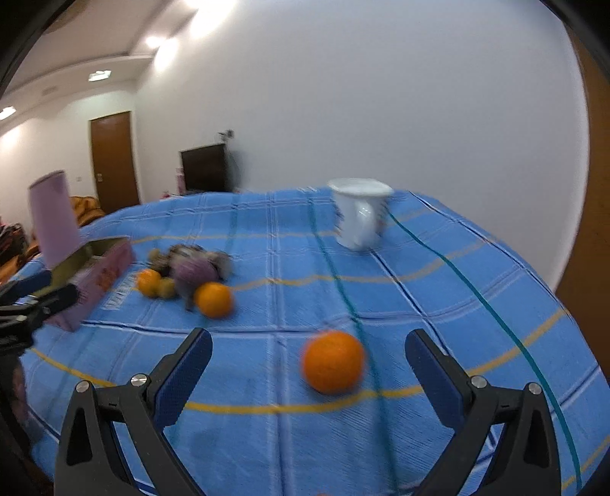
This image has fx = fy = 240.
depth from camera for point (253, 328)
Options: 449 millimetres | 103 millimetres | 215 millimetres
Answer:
215 millimetres
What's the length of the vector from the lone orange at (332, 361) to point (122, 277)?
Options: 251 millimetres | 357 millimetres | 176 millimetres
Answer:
357 millimetres
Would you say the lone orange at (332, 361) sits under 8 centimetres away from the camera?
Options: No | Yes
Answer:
No
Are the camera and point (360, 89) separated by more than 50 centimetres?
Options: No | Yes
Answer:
Yes
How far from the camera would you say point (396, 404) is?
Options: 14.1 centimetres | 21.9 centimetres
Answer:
14.1 centimetres
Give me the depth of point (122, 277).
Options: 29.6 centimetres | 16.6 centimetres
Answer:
29.6 centimetres
